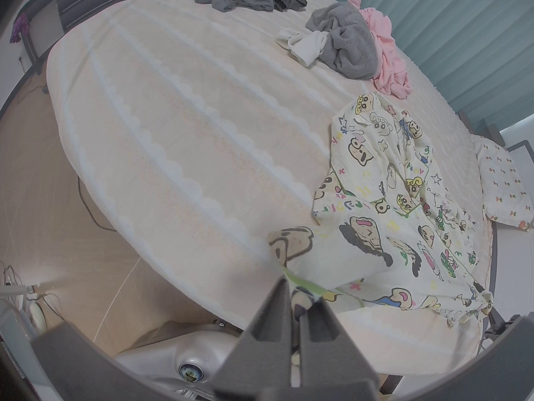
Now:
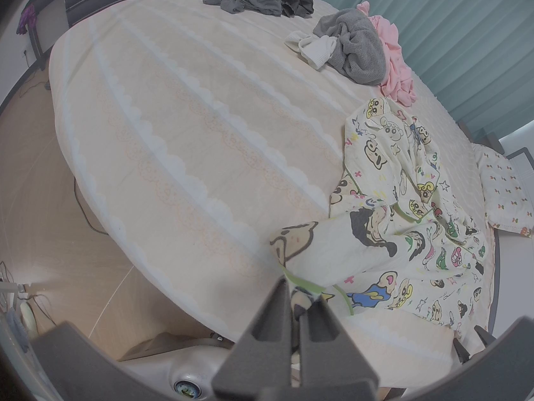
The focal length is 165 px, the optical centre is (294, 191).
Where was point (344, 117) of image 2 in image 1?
[332, 115]
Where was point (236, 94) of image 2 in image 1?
[227, 98]
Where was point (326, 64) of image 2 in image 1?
[317, 60]
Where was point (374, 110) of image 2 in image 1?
[364, 106]
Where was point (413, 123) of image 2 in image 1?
[402, 118]
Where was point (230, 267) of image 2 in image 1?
[223, 256]
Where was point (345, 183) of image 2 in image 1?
[329, 179]
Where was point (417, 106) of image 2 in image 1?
[413, 98]
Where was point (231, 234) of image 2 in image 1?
[224, 228]
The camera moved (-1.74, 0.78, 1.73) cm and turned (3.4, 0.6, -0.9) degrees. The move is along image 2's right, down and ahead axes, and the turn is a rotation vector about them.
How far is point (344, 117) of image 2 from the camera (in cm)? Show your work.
Match in image 1: (332, 115)
Lens distortion: small
Without the rotation = (332, 115) rotated by (-3.4, -0.6, 0.9) degrees = (330, 127)
Parallax in x = 330 − 344 = -14 px
Pixels from centre = 330 − 294 = 36 px
Depth = (focal length × move right − pixels from centre × move ahead) ÷ parallax = (165 × (-1.74) − 36 × 1.73) ÷ (-14) = (-287.1 − 62.28) ÷ (-14) = -349.38 ÷ (-14) = 25.0 cm
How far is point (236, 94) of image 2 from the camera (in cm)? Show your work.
Match in image 1: (227, 98)
Lens distortion: too large to triangulate
Depth by eye ≈ 17.8 cm
